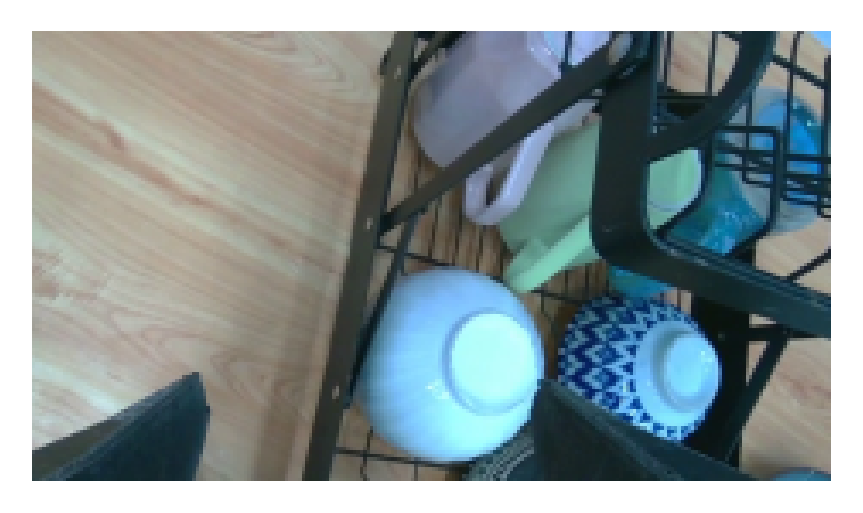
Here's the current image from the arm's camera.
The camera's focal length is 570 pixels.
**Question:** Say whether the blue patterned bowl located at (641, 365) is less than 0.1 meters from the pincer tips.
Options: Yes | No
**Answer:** No

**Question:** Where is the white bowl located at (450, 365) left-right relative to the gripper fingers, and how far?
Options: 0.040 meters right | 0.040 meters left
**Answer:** 0.040 meters right

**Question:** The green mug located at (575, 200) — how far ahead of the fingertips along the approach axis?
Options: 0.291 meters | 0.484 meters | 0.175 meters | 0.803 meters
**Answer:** 0.175 meters

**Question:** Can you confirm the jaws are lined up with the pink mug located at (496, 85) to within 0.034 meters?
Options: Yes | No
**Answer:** No

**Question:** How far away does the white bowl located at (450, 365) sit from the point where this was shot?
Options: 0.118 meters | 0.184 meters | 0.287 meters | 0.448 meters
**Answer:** 0.287 meters

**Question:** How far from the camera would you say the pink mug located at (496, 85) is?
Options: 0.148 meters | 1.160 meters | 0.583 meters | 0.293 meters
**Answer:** 0.293 meters

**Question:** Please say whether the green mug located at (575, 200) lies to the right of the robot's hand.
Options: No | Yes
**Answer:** Yes

